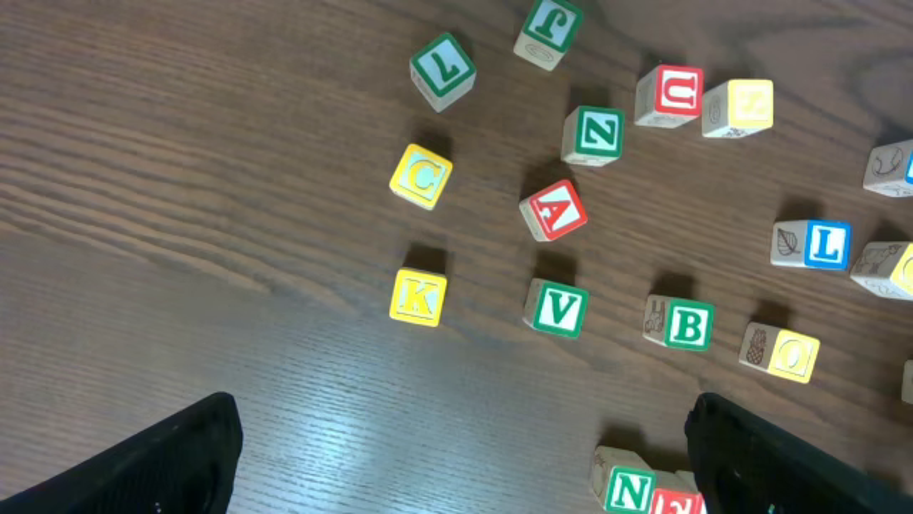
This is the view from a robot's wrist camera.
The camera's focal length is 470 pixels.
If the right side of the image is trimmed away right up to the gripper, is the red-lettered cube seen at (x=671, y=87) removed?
yes

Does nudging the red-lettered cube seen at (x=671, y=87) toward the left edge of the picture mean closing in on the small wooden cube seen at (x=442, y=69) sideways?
yes

